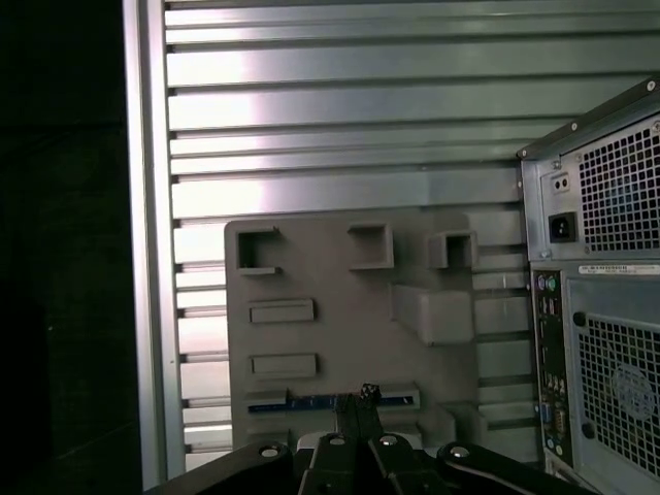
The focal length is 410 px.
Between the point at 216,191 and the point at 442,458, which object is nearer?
the point at 442,458

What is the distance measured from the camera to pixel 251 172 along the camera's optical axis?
0.36 meters

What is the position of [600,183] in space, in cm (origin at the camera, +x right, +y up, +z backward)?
(19.1, 4.9, -28.5)

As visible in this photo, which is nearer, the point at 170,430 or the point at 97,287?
the point at 170,430

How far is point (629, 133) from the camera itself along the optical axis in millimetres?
257

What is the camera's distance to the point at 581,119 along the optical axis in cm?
28.1

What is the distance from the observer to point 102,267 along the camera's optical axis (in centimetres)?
114.5

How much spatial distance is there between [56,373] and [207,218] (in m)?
1.08

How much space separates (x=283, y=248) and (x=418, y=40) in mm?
227

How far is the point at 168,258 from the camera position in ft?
1.18

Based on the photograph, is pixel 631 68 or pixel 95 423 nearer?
pixel 631 68

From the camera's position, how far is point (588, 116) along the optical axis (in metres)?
0.27

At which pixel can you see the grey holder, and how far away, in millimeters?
[340, 310], 356 millimeters

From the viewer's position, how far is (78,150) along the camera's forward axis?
1153mm

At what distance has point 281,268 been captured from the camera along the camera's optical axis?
0.36m

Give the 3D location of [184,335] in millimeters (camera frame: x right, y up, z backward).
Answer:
(-128, -74, -358)

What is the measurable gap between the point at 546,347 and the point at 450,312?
17.6cm

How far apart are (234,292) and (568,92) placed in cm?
35.8
